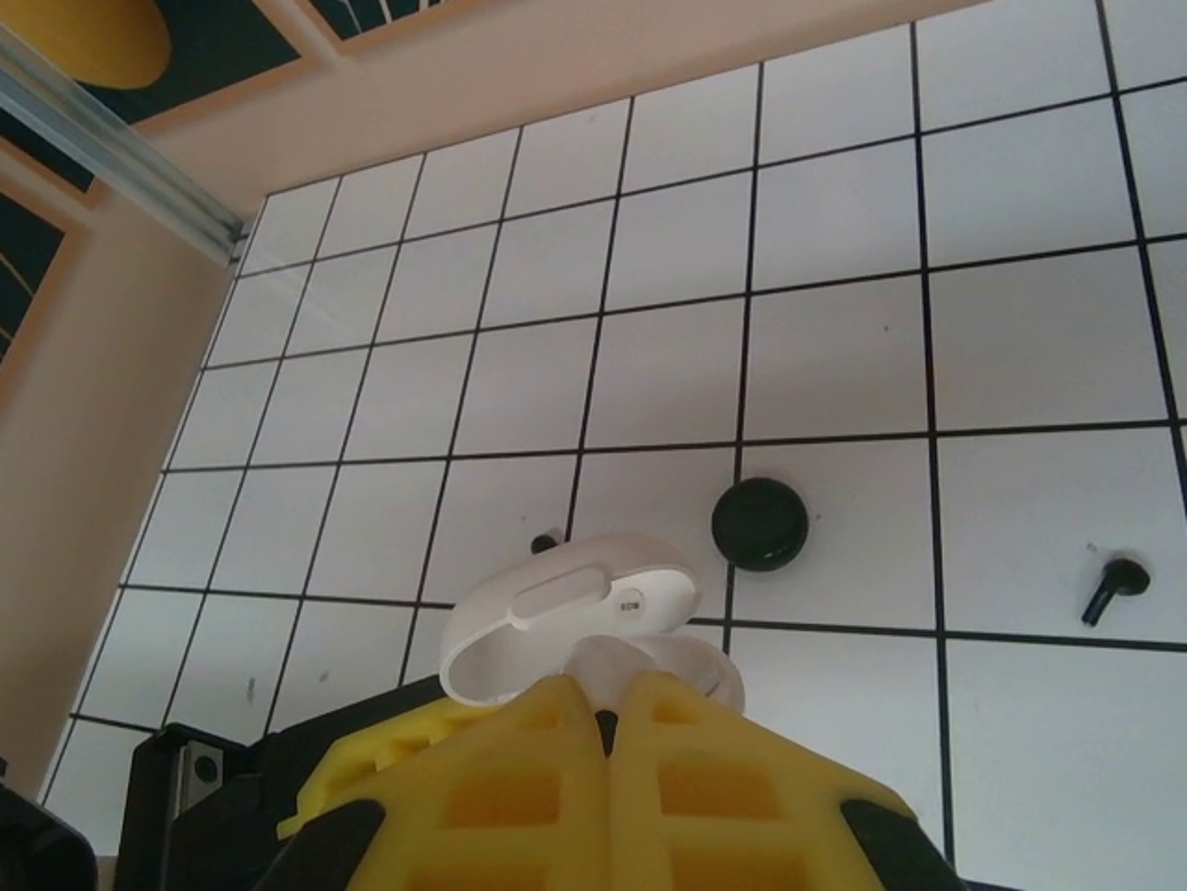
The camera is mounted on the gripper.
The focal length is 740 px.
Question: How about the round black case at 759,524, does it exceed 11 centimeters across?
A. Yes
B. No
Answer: B. No

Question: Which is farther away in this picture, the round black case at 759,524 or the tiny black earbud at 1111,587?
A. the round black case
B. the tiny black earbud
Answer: A. the round black case

